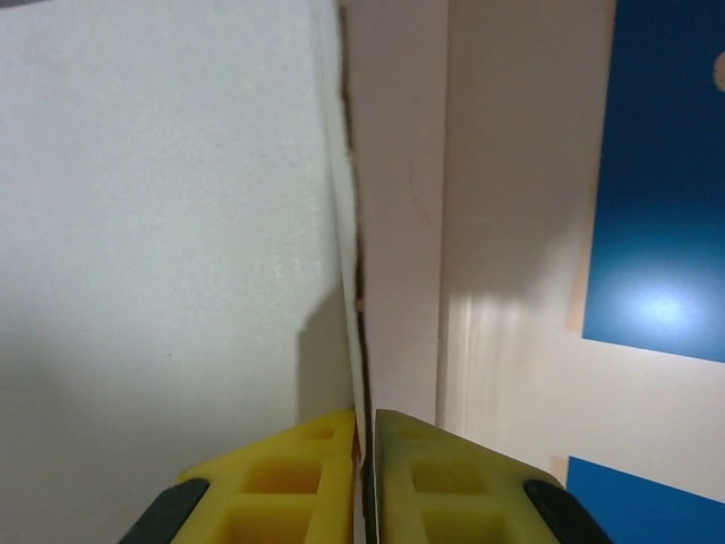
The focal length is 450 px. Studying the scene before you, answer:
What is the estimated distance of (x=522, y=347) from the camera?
453mm

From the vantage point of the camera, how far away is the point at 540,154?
412mm

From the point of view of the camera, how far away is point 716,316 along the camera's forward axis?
1.189 feet

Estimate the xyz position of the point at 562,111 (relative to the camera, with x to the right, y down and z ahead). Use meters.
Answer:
(0.181, -0.144, 0.397)

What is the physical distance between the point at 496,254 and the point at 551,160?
10.2cm

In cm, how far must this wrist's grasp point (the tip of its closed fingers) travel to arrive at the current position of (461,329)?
40.7

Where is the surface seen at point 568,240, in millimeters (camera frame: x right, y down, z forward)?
(194, -29, 413)

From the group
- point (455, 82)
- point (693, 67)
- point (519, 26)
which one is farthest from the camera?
point (455, 82)

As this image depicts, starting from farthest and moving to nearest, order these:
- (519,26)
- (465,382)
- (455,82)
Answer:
(465,382) → (455,82) → (519,26)

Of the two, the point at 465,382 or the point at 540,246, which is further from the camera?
the point at 465,382

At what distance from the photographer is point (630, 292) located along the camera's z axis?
0.393 m

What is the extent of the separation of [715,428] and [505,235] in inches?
9.52

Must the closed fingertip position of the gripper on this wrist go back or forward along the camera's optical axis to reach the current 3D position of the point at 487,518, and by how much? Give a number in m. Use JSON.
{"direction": "back", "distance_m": 0.035}

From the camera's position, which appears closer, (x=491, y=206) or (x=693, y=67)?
(x=693, y=67)

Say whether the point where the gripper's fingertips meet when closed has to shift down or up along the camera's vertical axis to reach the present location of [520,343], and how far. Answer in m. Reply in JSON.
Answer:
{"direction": "down", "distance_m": 0.040}

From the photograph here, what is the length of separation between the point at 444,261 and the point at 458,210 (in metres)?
0.056

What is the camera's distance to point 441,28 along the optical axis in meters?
0.390

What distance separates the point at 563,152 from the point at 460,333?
8.24 inches

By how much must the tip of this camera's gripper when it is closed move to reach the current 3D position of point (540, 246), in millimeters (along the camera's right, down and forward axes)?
(172, -58, 333)

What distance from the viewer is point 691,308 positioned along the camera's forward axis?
1.215 ft

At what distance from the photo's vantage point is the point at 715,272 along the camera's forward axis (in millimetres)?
357

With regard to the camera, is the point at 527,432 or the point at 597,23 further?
the point at 527,432

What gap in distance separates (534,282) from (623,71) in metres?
0.196

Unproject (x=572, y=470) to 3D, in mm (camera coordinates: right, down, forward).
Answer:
(215, 202, 447)

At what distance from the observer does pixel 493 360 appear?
47.3cm

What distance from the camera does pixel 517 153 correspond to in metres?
0.423

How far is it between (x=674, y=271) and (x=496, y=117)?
0.207 meters
